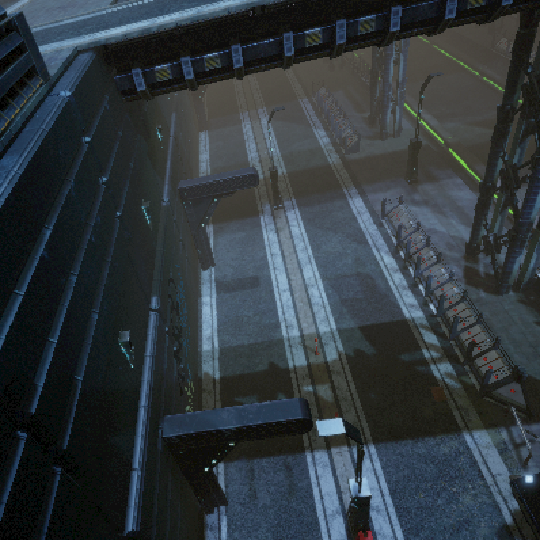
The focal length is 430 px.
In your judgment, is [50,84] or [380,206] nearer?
[50,84]

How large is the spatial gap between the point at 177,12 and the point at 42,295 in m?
8.76

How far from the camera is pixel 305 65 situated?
44.4m

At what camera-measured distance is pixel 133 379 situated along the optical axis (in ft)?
30.9

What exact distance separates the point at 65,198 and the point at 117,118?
5075 millimetres

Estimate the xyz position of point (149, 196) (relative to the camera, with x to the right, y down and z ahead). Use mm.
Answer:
(-4119, -2477, 14404)

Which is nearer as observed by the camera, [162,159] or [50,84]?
[50,84]

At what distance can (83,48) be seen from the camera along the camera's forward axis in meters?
10.3

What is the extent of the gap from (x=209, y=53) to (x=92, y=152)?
15.0 ft

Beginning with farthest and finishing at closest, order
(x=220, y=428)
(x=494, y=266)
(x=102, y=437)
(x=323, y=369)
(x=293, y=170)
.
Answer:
(x=293, y=170) → (x=494, y=266) → (x=323, y=369) → (x=220, y=428) → (x=102, y=437)

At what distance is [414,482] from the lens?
13.6m

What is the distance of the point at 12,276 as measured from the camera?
5.06 m

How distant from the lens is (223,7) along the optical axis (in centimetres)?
1047

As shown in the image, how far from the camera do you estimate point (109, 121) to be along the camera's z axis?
10.5 metres

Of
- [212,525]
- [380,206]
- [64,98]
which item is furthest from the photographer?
[380,206]

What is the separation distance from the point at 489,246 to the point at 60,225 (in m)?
17.5

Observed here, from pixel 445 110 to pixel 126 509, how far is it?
3518 cm

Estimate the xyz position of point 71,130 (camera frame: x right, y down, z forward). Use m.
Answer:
(-3.76, -2.61, 7.89)

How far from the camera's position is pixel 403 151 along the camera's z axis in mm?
28978

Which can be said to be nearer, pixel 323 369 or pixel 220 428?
pixel 220 428

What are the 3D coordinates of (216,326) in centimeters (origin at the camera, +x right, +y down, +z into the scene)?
(-251, 257, 1933)

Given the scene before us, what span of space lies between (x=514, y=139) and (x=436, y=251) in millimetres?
5642

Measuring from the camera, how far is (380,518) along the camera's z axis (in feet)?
42.0
